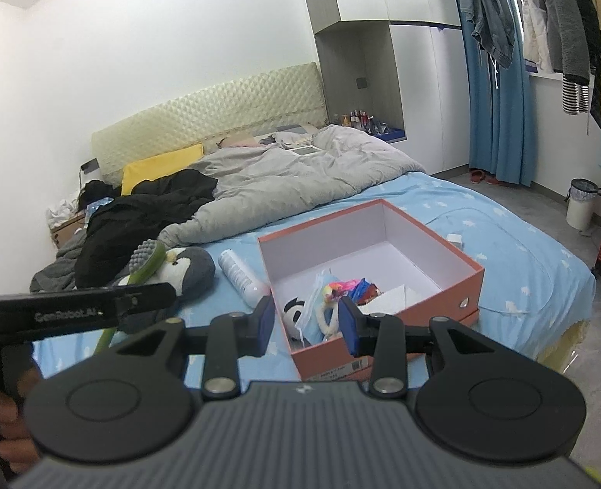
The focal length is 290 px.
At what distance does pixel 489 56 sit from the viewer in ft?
4.10

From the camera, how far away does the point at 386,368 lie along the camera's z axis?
0.06 meters

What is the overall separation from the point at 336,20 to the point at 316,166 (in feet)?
3.72

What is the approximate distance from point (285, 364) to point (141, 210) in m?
0.69

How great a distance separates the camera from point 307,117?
202.5 cm

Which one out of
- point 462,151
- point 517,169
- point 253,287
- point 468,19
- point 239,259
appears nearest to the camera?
point 253,287

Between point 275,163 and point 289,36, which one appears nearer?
point 275,163

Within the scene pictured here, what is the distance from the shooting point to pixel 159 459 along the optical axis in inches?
1.35

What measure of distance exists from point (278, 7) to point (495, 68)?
162.4 cm

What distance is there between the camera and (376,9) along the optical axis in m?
1.35

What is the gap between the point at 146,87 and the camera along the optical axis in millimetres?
1686

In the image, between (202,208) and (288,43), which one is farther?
(288,43)

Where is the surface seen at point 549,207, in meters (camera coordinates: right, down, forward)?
(1.835, -0.250, 1.506)

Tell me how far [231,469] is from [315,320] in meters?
0.44

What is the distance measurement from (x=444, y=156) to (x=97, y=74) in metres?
2.88

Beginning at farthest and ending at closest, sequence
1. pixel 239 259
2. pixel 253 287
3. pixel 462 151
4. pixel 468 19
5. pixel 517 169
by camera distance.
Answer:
pixel 462 151 > pixel 517 169 > pixel 468 19 > pixel 239 259 > pixel 253 287

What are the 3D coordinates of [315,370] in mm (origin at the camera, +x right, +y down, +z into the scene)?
(18, 162, 344)

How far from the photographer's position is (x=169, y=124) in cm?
179.7

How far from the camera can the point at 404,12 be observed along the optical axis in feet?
4.54

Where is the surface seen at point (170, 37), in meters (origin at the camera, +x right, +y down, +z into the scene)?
(-0.980, -1.519, 1.557)

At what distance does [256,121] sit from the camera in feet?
6.38

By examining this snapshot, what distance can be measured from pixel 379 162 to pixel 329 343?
0.91 metres

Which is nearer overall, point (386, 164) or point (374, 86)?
point (386, 164)
